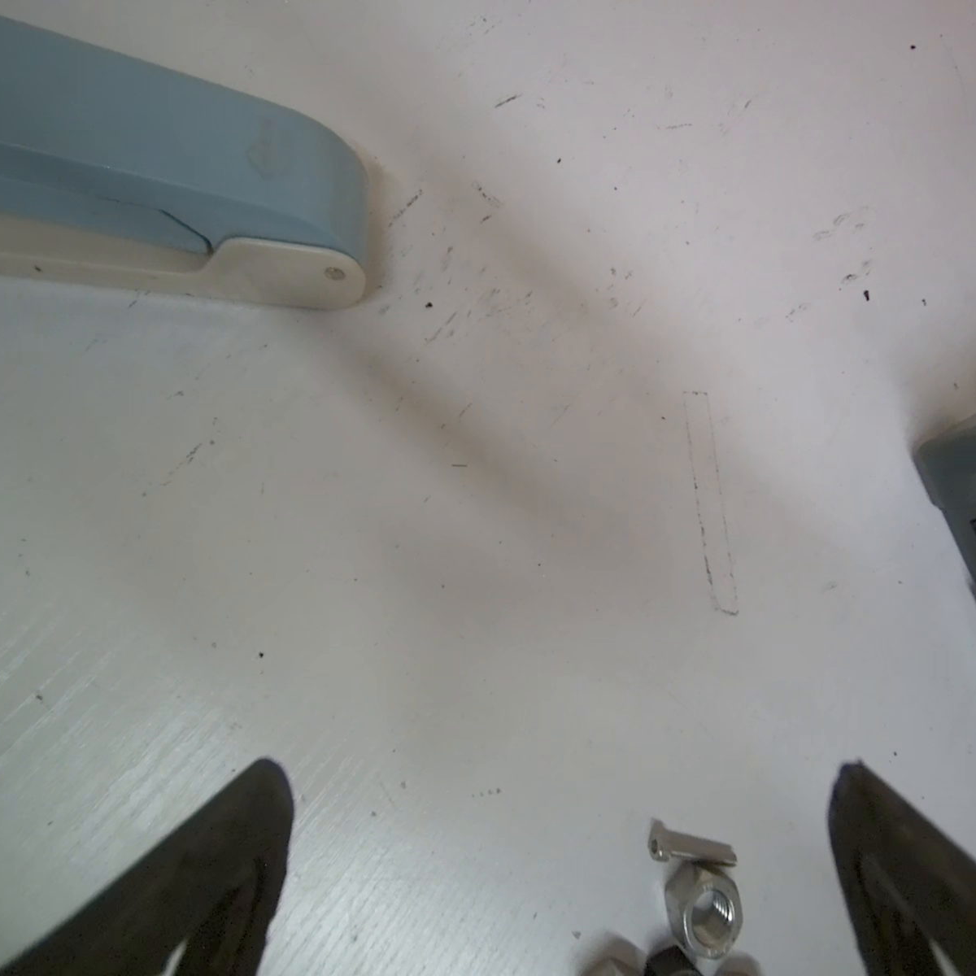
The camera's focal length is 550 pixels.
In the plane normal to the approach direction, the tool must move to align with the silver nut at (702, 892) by 5.0 centimeters right and 11.6 centimeters down.
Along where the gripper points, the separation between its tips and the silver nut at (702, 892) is 4.9 centimeters.
